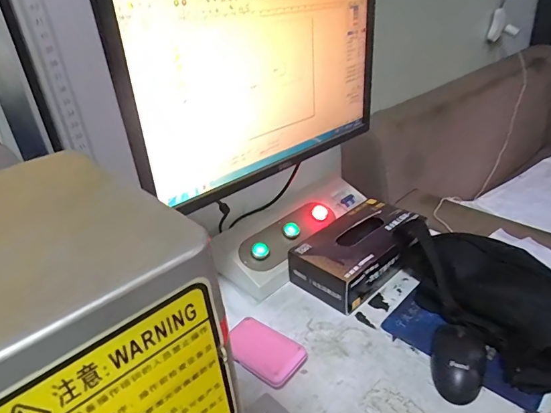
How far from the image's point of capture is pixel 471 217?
3.334ft

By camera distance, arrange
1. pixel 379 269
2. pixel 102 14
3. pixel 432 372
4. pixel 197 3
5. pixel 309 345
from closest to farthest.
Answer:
pixel 102 14, pixel 197 3, pixel 432 372, pixel 309 345, pixel 379 269

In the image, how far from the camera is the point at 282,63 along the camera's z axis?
0.531 m

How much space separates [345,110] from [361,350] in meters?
0.370

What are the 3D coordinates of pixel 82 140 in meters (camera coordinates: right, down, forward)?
(-0.167, -0.057, 0.344)

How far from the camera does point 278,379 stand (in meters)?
0.484

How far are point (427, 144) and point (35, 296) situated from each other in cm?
133.6

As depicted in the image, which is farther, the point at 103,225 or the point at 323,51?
the point at 323,51

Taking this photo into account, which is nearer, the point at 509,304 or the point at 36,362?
the point at 36,362

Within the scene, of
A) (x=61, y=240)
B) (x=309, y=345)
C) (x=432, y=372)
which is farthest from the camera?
(x=309, y=345)

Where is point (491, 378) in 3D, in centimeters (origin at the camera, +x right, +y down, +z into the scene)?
(25.7, 20.5, 47.9)

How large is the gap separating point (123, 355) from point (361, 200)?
0.717m

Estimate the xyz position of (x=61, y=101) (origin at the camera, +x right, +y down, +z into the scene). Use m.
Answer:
(-0.175, -0.086, 0.325)

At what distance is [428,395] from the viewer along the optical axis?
47.4cm

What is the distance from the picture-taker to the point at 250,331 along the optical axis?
1.789 feet

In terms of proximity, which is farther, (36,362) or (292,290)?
(292,290)

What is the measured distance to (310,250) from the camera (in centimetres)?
62.5

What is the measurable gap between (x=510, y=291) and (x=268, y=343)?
1.055 feet

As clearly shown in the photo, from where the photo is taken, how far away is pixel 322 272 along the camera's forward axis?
0.592 metres

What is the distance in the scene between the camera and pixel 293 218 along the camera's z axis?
0.717m

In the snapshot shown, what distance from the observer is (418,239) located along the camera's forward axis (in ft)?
1.904

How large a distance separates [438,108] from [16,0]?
3.729 ft

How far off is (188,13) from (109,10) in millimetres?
88
